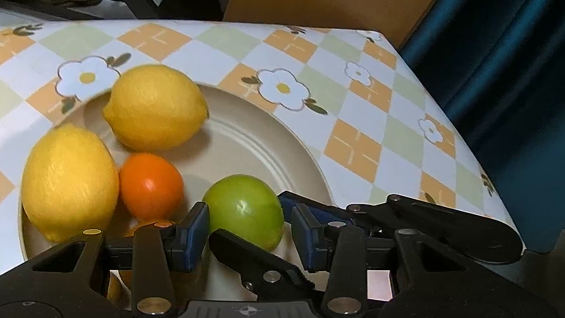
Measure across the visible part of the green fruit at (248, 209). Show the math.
Real size: about 4.5 cm
Opposite edges: (204, 194), (283, 221)
Size in pixels = sqrt((283 - 204)^2 + (221 - 194)^2) = 83 px
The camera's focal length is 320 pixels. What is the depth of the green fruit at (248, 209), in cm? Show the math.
Distance = focal length * real size / size in pixels = 320 * 4.5 / 83 = 17.3 cm
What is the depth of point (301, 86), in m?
0.325
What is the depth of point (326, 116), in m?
0.308
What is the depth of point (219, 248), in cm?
15.4
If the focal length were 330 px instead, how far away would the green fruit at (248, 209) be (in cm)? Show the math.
Distance = focal length * real size / size in pixels = 330 * 4.5 / 83 = 17.9 cm
